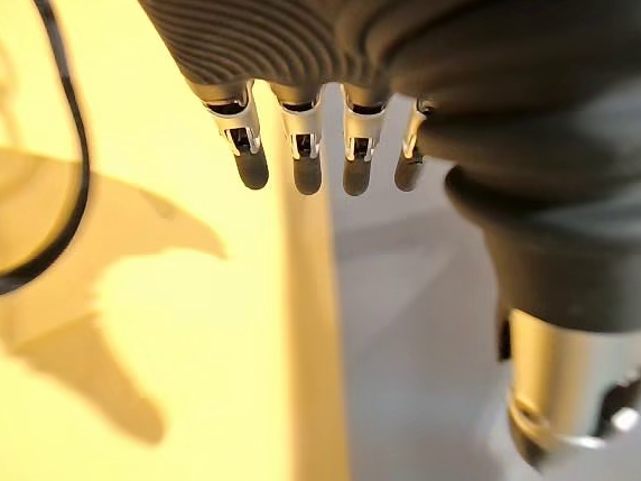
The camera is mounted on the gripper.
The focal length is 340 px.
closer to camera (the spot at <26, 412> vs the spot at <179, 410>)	The spot at <26, 412>
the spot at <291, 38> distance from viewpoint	7.9 cm
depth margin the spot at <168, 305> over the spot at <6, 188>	3.0 cm
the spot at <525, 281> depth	8.4 cm
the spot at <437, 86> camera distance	6.6 cm
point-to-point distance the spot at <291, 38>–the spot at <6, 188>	11.7 cm
